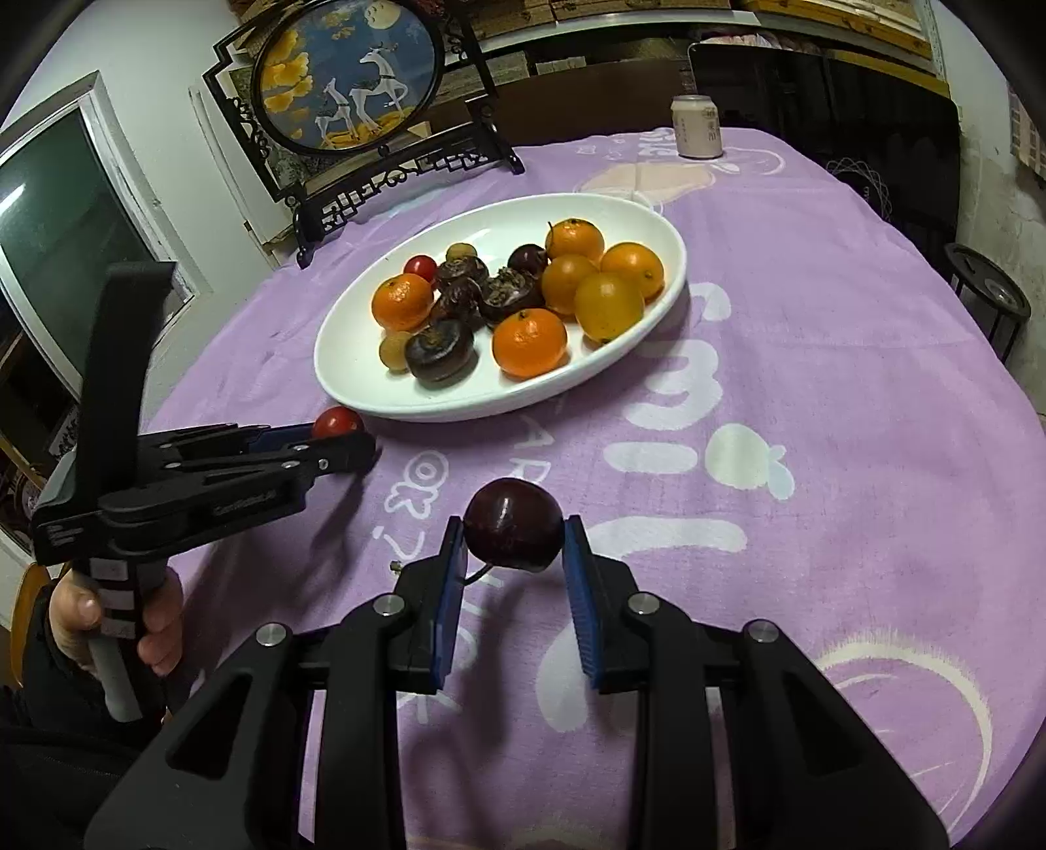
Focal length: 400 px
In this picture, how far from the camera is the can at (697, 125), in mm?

365 millimeters

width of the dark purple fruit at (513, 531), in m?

0.030 meters

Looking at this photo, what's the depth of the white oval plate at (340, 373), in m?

0.239 meters

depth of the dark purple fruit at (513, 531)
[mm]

109 millimeters

